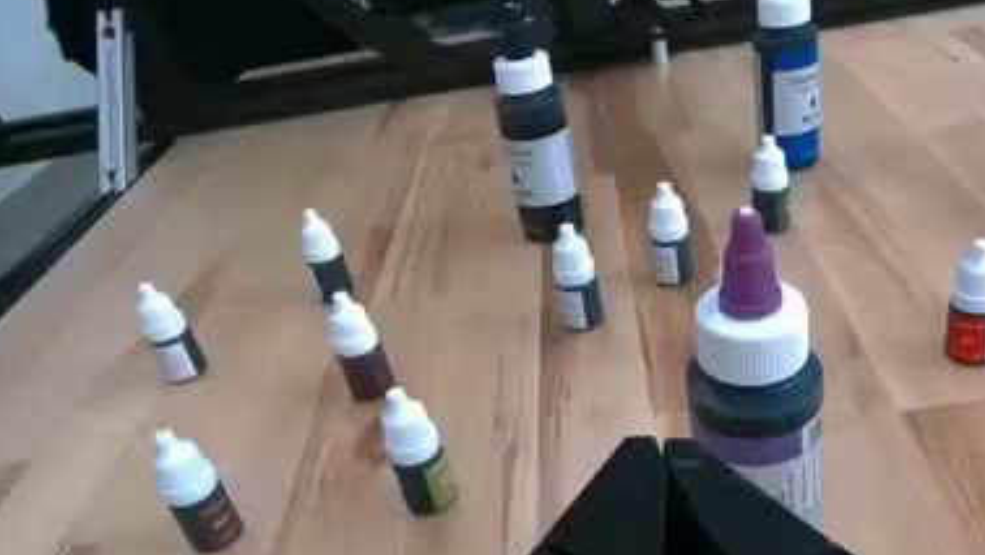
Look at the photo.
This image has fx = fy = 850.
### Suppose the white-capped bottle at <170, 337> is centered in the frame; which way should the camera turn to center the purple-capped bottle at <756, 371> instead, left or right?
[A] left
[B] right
B

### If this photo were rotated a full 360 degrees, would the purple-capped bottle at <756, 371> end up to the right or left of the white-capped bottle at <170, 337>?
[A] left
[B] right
B

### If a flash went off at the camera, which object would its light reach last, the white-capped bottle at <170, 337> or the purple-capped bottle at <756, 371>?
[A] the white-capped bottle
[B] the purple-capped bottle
A

